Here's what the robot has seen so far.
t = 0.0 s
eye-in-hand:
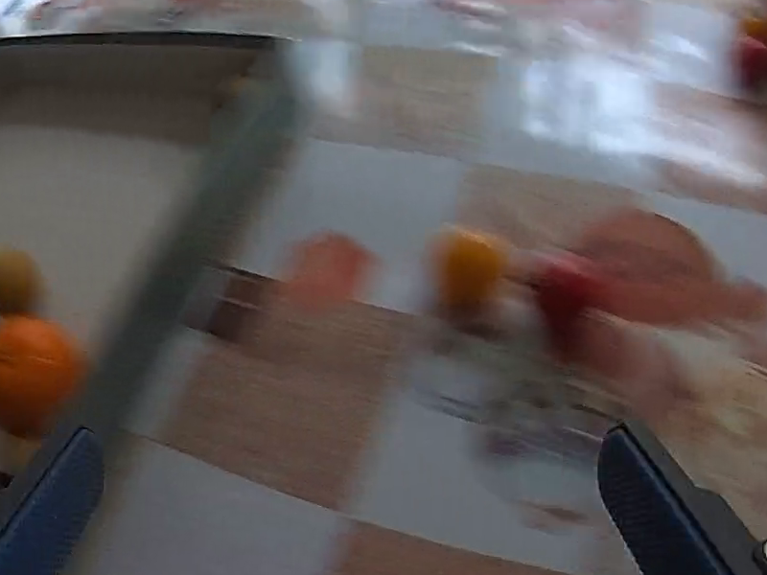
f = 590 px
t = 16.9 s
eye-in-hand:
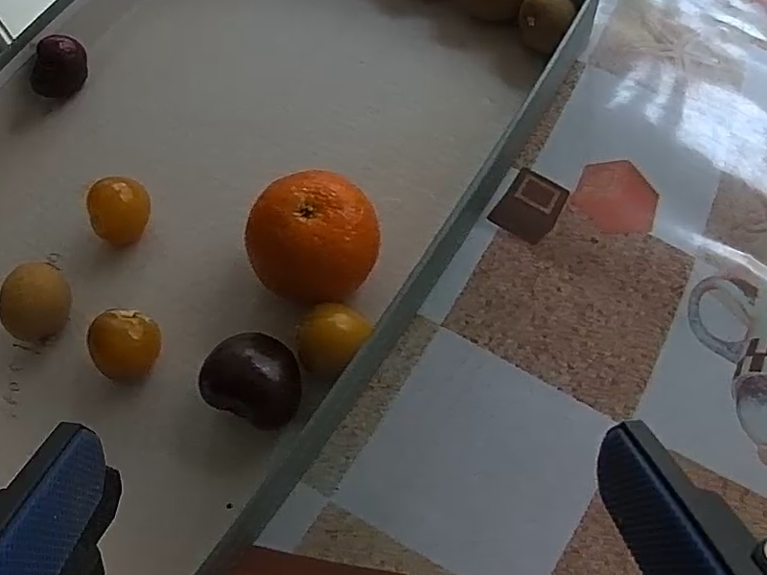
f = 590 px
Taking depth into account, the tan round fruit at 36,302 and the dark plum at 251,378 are 8.0 centimeters apart.
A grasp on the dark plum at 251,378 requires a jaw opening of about 2.8 centimeters.
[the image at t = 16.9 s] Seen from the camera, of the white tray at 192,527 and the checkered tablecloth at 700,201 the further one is the checkered tablecloth.
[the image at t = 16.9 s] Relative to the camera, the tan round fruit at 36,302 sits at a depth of 17.3 centimeters.
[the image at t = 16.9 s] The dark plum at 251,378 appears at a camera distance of 15.4 centimeters.
